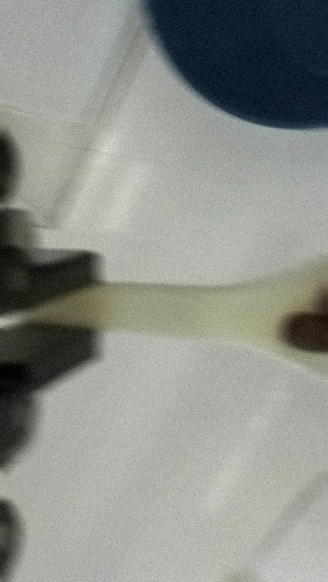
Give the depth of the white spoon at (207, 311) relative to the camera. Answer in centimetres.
16.8 centimetres
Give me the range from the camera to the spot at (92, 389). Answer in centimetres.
41.5 centimetres
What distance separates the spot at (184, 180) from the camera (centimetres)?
37.3 centimetres
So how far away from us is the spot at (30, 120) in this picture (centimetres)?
37.6 centimetres
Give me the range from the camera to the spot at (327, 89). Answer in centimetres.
29.7 centimetres
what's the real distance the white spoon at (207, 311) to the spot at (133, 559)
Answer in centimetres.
26.3 centimetres
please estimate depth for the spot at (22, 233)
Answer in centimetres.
14.0 centimetres
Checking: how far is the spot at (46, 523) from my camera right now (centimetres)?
43.8 centimetres
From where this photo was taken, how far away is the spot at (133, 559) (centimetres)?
39.5 centimetres
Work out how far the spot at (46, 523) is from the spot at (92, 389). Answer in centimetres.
8.5 centimetres
